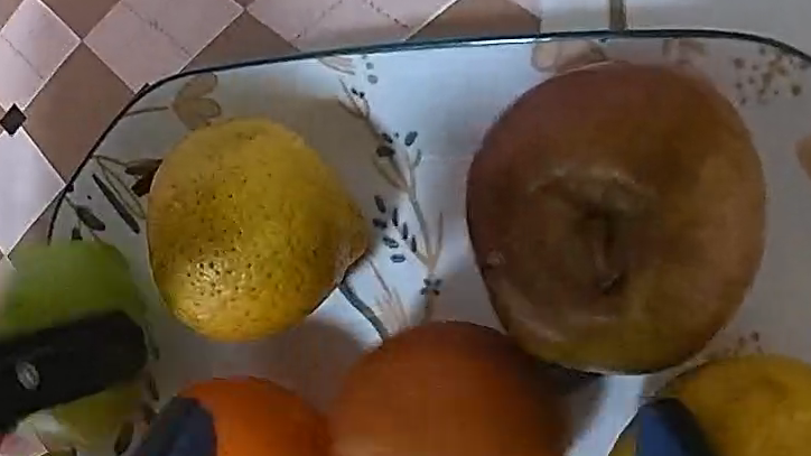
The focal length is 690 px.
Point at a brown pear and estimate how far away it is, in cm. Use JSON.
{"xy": [614, 217], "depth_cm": 12.2}
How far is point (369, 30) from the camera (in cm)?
21.1
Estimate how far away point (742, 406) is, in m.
0.116
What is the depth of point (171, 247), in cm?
16.0
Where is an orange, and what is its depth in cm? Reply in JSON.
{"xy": [446, 436], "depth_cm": 14.3}
